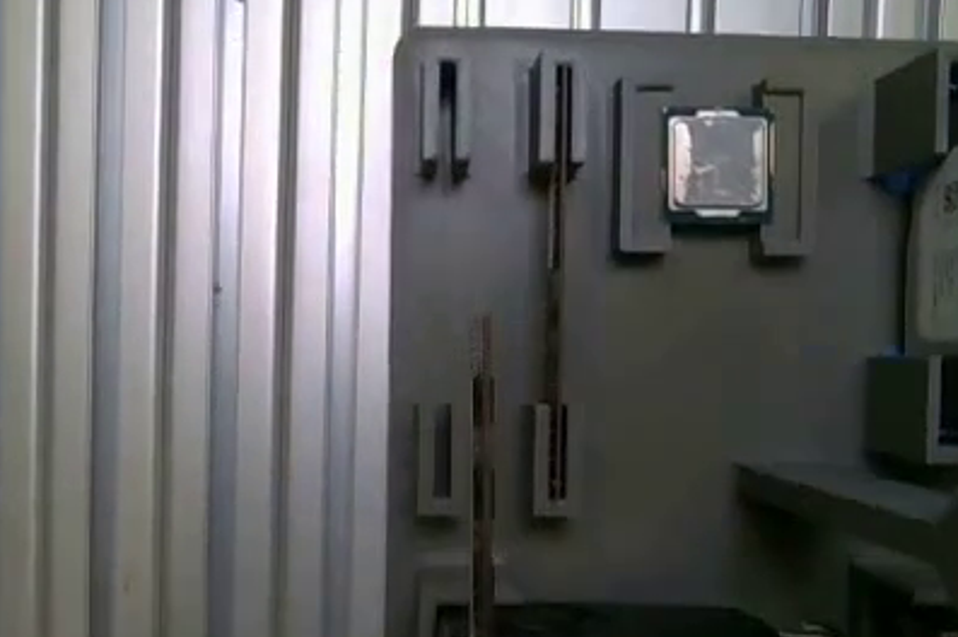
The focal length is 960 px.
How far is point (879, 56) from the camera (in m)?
0.314
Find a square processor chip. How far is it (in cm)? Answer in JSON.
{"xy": [715, 148], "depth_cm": 30.2}
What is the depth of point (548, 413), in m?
0.302
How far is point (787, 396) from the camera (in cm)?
31.8
